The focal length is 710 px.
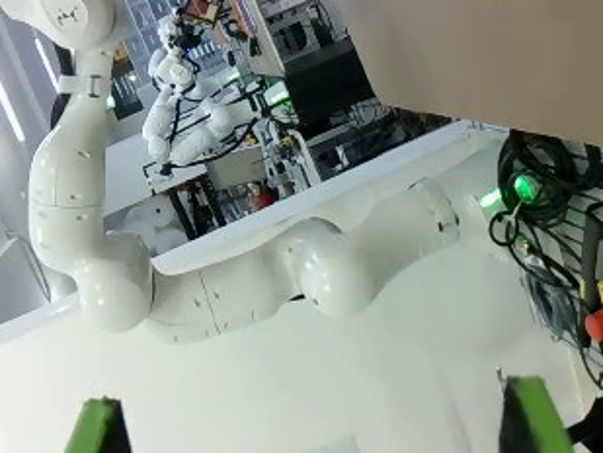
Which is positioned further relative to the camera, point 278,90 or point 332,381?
point 278,90

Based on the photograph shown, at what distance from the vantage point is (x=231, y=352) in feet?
7.078

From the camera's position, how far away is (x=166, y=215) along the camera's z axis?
19.358 ft

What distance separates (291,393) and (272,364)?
0.124 metres

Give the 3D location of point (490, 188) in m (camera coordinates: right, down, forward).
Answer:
(0.292, -0.056, 1.062)

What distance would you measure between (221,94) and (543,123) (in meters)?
3.115

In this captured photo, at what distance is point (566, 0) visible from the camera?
546mm

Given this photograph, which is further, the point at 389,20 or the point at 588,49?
the point at 389,20

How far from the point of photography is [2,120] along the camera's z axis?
459.9 centimetres

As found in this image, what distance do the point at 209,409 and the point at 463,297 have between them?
0.891 m

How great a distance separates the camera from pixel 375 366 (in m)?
2.256

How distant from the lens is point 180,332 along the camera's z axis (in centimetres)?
104.5

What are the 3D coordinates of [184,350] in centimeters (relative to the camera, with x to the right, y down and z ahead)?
(-35.7, 38.4, 213.0)

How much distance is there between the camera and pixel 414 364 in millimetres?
2281

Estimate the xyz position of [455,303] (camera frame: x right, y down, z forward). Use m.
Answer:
(0.503, 0.254, 2.261)

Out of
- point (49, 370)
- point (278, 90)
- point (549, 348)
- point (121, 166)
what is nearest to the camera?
point (49, 370)

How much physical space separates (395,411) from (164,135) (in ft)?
6.131

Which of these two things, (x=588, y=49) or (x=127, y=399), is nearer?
(x=588, y=49)

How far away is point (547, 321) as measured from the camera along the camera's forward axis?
120.6cm

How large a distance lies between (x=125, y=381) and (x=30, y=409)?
1.083ft

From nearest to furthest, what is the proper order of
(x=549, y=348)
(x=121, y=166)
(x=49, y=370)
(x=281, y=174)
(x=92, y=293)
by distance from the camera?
(x=92, y=293) < (x=49, y=370) < (x=549, y=348) < (x=281, y=174) < (x=121, y=166)

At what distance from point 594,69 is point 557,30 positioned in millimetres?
54

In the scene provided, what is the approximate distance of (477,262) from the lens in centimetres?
224.5
